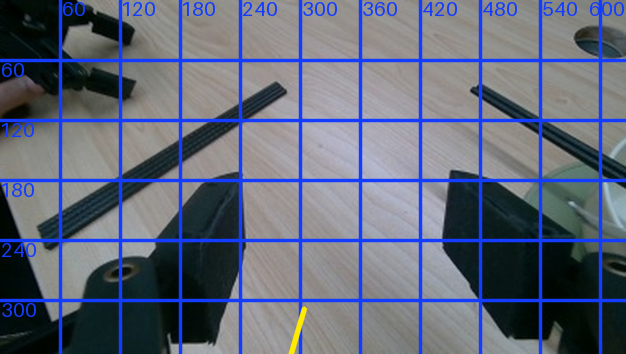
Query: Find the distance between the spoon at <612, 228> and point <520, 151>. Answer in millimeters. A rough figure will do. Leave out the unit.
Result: 115
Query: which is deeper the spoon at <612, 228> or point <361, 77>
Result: point <361, 77>
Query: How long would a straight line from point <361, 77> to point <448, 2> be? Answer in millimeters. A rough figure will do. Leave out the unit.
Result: 155
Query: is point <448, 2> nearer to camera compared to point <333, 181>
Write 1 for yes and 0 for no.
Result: 0
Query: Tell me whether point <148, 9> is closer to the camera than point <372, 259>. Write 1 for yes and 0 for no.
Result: 0
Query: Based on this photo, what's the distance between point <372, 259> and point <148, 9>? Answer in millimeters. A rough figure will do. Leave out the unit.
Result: 421
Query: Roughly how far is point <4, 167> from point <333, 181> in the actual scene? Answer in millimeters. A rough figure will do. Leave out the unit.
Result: 304
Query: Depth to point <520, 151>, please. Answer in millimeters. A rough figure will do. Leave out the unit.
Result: 283
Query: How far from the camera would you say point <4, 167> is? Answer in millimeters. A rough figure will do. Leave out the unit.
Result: 326
